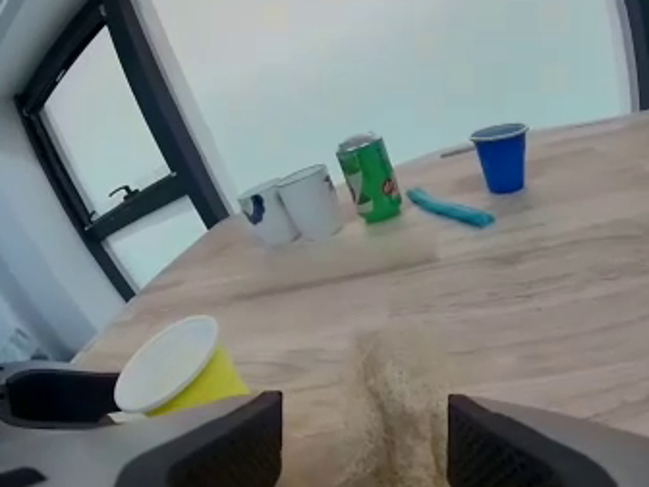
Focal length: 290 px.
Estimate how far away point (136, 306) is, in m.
0.462
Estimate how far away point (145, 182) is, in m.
1.117
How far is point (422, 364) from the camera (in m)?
0.182
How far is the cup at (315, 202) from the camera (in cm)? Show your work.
Actual size ≈ 6.7 cm
Edge pixels: (290, 214), (334, 194)
Apparent size = √((334 − 290)² + (214 − 194)²) = 48 px
Depth = focal length × actual size ÷ apparent size = 290 × 6.7 ÷ 48 = 40.5 cm
